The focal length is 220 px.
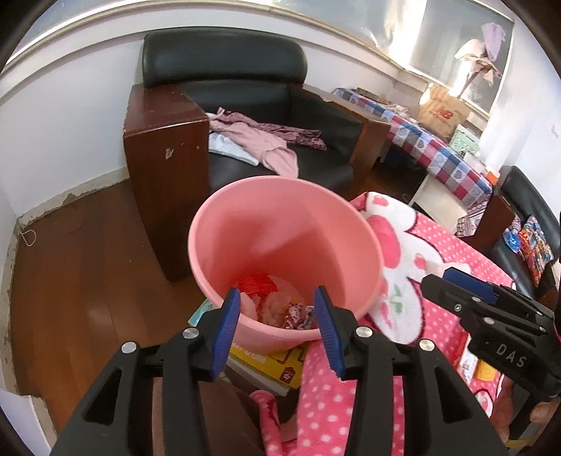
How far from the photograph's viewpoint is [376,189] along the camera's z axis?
1385 millimetres

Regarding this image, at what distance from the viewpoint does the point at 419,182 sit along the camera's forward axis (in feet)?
5.332

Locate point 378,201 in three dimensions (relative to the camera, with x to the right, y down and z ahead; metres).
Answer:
(0.177, -0.066, 0.351)

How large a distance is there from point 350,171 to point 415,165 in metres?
1.353

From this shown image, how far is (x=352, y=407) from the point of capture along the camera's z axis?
0.473 feet

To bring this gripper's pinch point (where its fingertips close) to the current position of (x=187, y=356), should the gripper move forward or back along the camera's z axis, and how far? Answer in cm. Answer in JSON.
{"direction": "back", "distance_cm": 6.9}

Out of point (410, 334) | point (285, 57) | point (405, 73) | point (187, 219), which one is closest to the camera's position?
point (410, 334)

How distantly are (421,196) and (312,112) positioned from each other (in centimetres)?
93.0

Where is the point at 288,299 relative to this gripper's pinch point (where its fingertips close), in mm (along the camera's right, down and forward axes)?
(15, 65, 219)

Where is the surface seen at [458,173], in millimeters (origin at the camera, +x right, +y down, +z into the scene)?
(1030, -374, 883)

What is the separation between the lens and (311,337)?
0.167 metres

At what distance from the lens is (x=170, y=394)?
45 millimetres

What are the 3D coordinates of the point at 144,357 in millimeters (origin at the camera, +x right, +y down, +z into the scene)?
(-53, 47, 63)

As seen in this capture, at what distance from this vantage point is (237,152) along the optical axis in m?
0.598

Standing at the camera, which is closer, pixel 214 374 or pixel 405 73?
pixel 214 374

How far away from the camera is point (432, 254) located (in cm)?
31.1

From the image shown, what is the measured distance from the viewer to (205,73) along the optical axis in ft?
2.114

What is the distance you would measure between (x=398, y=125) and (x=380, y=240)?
1.237 meters

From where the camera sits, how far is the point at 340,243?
0.319 meters

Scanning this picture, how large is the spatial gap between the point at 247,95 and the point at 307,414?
101.4 cm

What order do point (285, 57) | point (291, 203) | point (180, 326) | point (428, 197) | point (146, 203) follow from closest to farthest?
point (291, 203) → point (146, 203) → point (180, 326) → point (285, 57) → point (428, 197)

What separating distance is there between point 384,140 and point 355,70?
105.0 centimetres

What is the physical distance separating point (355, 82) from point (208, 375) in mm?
1956

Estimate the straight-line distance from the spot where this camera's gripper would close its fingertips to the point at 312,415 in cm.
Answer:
13.9

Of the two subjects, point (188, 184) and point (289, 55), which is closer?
point (188, 184)

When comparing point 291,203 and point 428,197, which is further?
point 428,197

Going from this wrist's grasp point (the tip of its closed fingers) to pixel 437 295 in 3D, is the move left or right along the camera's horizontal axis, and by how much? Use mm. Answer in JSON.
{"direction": "right", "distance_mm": 111}
